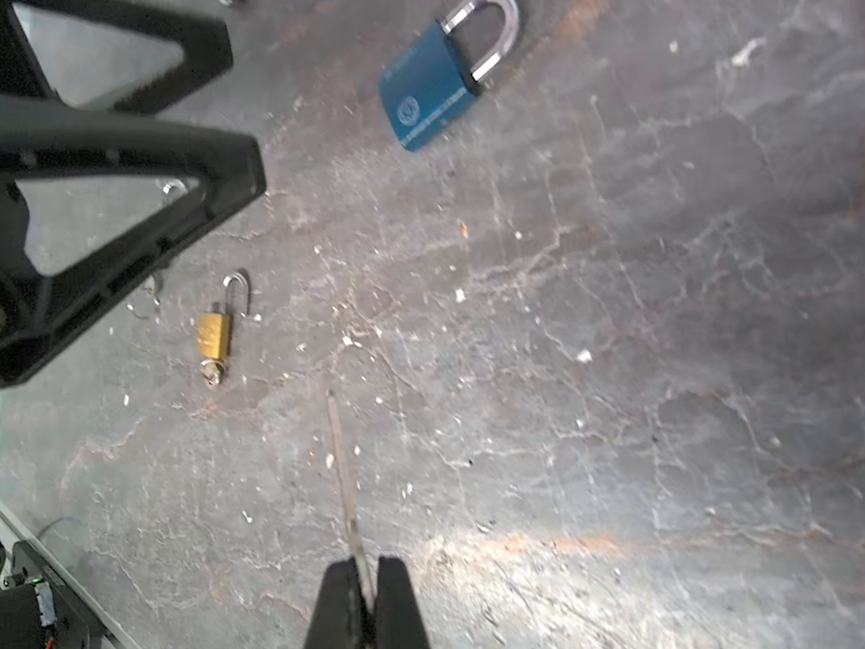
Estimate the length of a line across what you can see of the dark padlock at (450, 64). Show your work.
Physical size ≈ 3.3 cm
Endpoints: (421, 34), (478, 92)
Apparent size = √((478 − 421)² + (92 − 34)²) = 81 px
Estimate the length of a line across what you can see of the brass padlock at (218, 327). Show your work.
Physical size ≈ 6.1 cm
Endpoints: (202, 371), (241, 270)
Apparent size = √((241 − 202)² + (371 − 270)²) = 108 px
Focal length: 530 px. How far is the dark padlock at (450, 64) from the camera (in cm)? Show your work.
Distance from the camera = focal length × physical size / apparent size = 530 × 3.3 / 81 = 21.6 cm
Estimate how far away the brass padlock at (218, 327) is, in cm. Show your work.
Distance from the camera = focal length × physical size / apparent size = 530 × 6.1 / 108 = 29.9 cm
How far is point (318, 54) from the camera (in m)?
0.279
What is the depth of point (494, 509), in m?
0.196
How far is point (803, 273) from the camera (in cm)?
14.1
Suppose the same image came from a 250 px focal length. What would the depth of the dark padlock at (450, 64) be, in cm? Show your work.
Distance from the camera = focal length × physical size / apparent size = 250 × 3.3 / 81 = 10.2 cm
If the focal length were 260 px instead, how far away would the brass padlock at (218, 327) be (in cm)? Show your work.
Distance from the camera = focal length × physical size / apparent size = 260 × 6.1 / 108 = 14.7 cm
